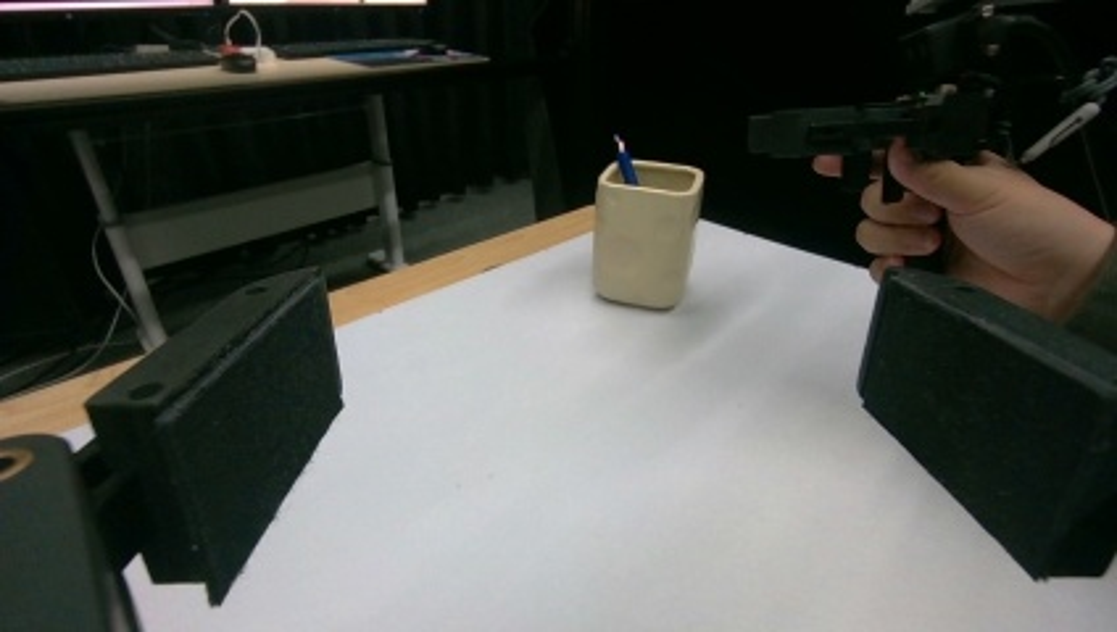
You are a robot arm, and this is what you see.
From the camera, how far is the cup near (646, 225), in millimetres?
456 millimetres.

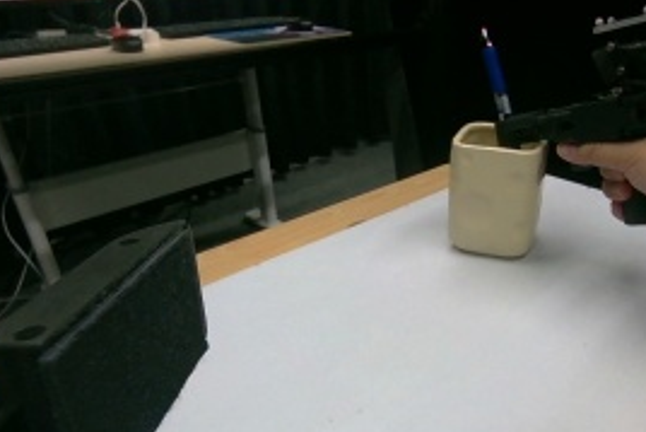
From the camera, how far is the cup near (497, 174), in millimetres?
455 millimetres.

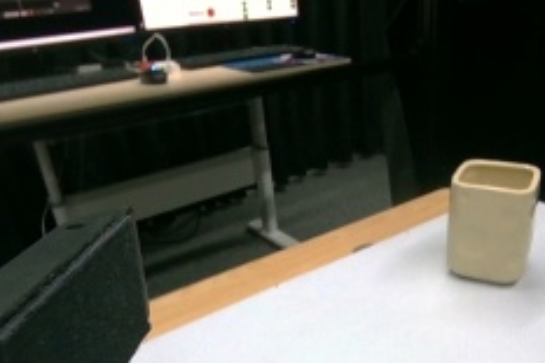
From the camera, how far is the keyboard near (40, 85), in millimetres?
1283 millimetres.

